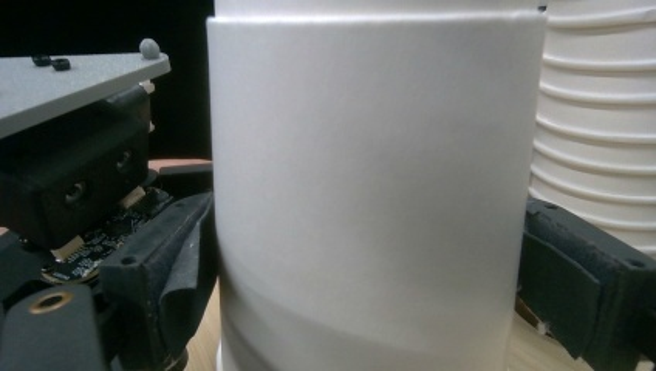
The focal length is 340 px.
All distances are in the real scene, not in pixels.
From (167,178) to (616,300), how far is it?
138 millimetres

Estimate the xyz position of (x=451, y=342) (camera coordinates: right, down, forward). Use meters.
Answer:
(0.023, 0.029, 0.062)

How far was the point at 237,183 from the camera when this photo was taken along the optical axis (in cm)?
6.3

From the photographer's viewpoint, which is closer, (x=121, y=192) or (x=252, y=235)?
(x=252, y=235)

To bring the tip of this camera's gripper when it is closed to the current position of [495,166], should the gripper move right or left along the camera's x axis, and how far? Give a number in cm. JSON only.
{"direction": "right", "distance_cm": 1.9}

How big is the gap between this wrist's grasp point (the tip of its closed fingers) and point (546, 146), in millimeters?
126

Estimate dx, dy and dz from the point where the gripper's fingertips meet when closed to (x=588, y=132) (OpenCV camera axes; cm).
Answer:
(10.9, -3.1, 3.8)

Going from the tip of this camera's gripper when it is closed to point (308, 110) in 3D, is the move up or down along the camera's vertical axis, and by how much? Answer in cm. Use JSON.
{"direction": "up", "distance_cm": 1.8}

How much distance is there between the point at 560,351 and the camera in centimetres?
19.4

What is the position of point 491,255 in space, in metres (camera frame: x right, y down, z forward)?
(0.030, 0.013, 0.061)

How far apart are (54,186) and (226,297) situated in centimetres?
5.1

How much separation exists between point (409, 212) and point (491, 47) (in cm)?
2.7

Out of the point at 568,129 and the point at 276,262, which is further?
the point at 568,129

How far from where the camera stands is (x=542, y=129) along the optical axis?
0.579 ft

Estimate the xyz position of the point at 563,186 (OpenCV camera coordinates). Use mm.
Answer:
(120, 0, 169)

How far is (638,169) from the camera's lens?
144 mm

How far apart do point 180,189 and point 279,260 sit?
91mm

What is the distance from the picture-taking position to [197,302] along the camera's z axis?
67 mm

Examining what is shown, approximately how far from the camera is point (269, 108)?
5.3cm

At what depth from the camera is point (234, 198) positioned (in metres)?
0.064

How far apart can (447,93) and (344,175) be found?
19 millimetres

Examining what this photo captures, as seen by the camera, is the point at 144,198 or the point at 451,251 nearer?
the point at 451,251

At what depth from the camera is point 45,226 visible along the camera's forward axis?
85 mm

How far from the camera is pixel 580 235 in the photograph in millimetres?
68

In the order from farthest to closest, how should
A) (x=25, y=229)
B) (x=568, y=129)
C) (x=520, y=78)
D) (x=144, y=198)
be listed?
(x=568, y=129) → (x=144, y=198) → (x=25, y=229) → (x=520, y=78)

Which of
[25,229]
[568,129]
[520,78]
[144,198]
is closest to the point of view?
[520,78]

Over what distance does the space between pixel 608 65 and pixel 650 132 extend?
0.032 m
